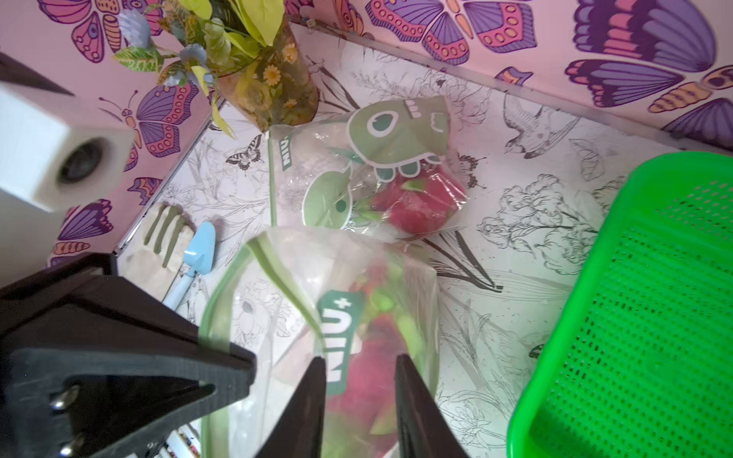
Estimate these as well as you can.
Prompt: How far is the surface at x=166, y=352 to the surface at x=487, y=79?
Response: 549 mm

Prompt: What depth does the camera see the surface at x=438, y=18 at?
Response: 433 mm

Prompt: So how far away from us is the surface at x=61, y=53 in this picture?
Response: 417 mm

